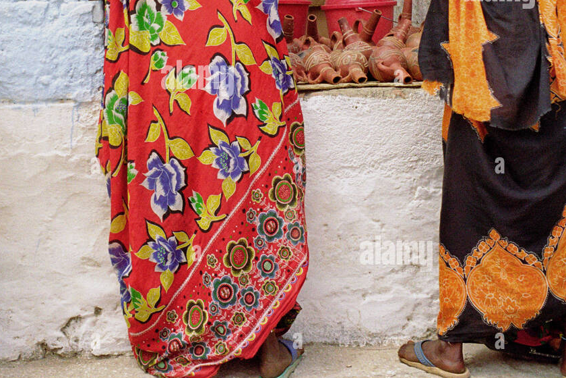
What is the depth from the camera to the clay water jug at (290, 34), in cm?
371.9
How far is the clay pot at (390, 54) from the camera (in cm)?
319.1
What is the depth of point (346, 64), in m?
3.201
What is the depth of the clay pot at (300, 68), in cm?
324.6
